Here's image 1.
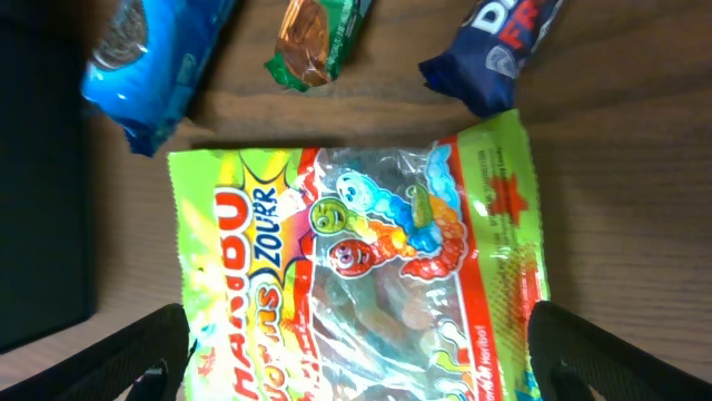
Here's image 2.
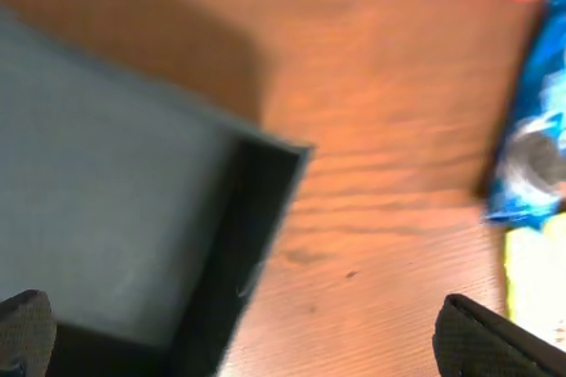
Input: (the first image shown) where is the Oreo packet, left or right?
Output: Left.
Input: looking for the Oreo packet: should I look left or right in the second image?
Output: Right.
